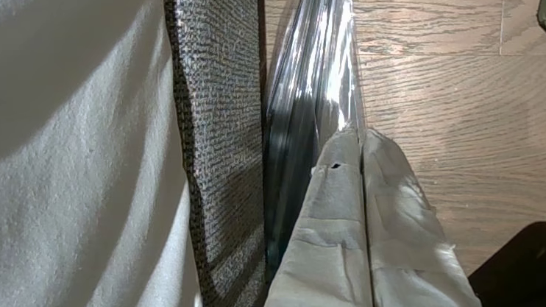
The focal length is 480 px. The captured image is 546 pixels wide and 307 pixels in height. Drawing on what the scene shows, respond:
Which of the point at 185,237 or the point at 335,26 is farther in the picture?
the point at 335,26

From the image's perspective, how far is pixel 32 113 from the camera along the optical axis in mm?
134

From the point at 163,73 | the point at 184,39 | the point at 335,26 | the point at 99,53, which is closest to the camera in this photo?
the point at 99,53

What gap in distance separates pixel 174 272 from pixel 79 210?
0.081 m

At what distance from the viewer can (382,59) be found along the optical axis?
21.90 inches

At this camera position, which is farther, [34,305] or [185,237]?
[185,237]

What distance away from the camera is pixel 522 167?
552 millimetres

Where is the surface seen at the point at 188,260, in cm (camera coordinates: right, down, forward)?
(-4.2, 5.3, 23.6)

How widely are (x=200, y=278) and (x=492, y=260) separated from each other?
0.447m

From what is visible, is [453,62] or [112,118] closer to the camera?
[112,118]

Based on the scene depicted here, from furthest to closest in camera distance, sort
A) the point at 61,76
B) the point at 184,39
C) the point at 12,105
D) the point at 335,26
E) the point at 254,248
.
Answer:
the point at 335,26 → the point at 254,248 → the point at 184,39 → the point at 61,76 → the point at 12,105

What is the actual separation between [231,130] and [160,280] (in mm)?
143

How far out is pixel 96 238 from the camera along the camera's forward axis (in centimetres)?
15.7

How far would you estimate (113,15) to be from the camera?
0.589 ft

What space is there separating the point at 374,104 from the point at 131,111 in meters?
0.419

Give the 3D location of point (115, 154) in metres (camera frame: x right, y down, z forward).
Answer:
(-0.055, 0.001, 0.171)

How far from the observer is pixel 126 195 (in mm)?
177

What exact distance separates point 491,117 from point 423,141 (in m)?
0.085

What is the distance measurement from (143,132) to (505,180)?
495mm

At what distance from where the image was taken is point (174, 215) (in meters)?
0.230

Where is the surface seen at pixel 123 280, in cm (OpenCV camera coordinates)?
(-5.4, 4.7, 17.7)

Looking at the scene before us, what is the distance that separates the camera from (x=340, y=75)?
54.0 cm

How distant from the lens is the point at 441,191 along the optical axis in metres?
0.570
